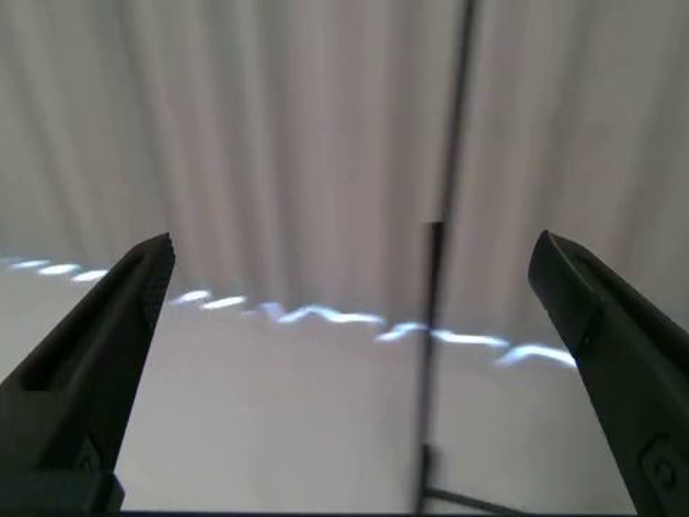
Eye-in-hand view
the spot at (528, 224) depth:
1.4 m.
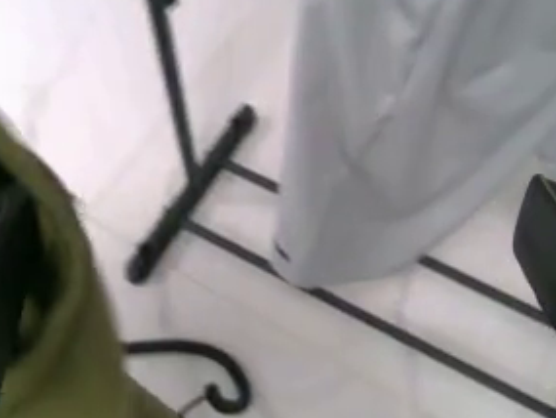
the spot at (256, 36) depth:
1.3 m.
